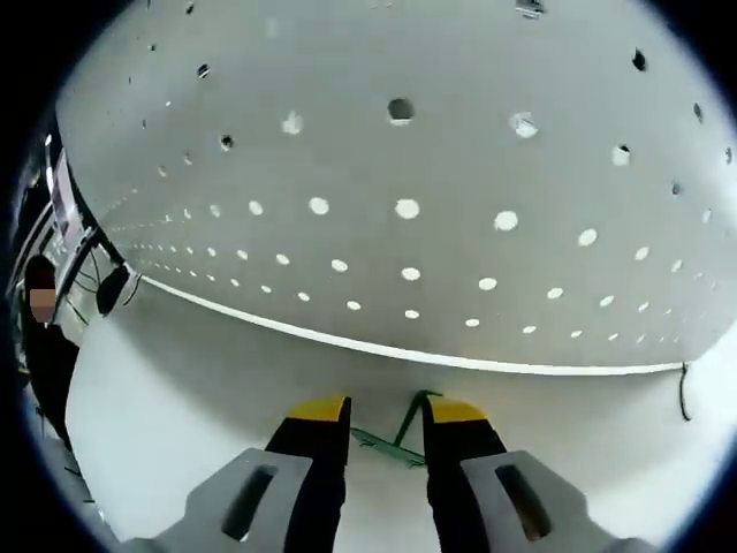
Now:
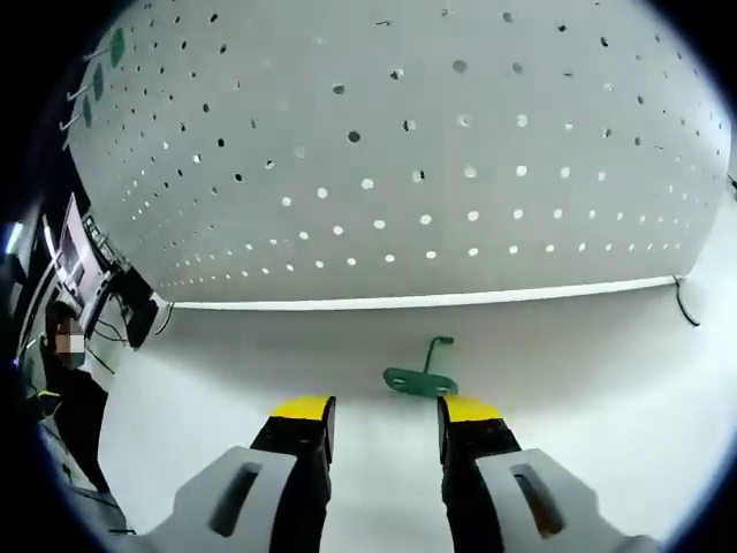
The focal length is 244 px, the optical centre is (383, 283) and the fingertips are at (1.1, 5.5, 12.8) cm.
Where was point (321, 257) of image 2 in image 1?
[307, 289]
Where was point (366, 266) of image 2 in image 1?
[357, 308]
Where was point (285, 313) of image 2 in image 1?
[252, 327]
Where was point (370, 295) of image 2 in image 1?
[351, 336]
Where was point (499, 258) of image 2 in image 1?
[501, 330]
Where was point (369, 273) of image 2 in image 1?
[356, 314]
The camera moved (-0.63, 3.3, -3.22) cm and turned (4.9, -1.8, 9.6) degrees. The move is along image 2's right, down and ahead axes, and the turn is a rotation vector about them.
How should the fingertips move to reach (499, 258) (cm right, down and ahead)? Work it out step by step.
Match in image 1: (501, 330)
Lens distortion: small
Without the rotation = (501, 330) rotated by (-4.9, 1.8, -9.6) degrees = (521, 331)
Parallax in y = 331 − 258 = 73 px
Pixels from centre = 331 − 283 = 48 px
Depth = (focal length × move down − pixels from centre × move ahead) / parallax = (244 × 3.3 − 48 × (-3.22)) / 73 = (805.2 − (-154.56)) / 73 = 959.76 / 73 = 13.1 cm
Right of the camera ≈ 6.7 cm
Down from the camera ≈ -1.5 cm
Offset = (right, down, depth) − fingertips = (6.7, -1.5, 13.1) − (1.1, 5.5, 12.8) = (5.6, -7.0, 0.3) cm
Between the fingers? no
